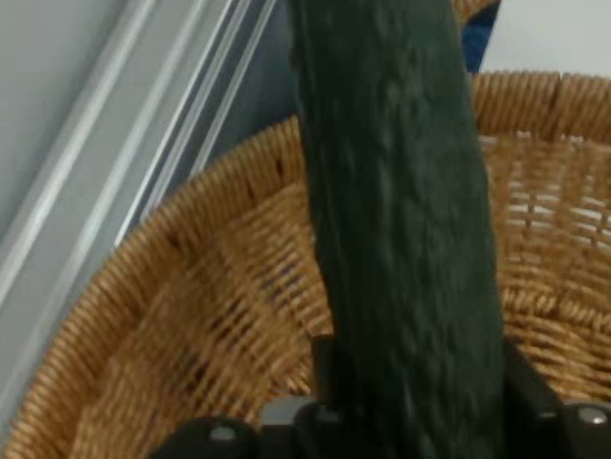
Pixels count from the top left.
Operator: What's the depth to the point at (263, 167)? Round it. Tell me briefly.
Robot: About 0.28 m from the camera.
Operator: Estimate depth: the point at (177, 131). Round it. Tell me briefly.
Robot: Close to 0.45 m.
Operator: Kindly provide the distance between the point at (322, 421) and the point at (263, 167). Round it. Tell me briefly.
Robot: About 0.16 m, straight-line.
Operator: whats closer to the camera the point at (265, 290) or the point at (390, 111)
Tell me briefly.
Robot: the point at (390, 111)
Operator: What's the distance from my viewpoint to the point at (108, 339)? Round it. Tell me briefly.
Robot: The camera is 0.26 m from the point at (108, 339).
